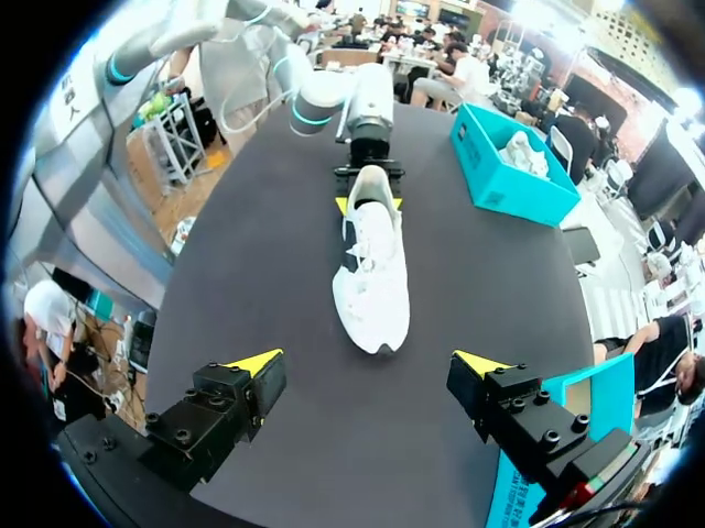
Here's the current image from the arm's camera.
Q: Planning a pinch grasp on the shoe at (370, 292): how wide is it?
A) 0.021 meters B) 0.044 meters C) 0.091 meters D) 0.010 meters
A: C)
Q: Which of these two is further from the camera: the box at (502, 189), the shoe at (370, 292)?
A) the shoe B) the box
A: B)
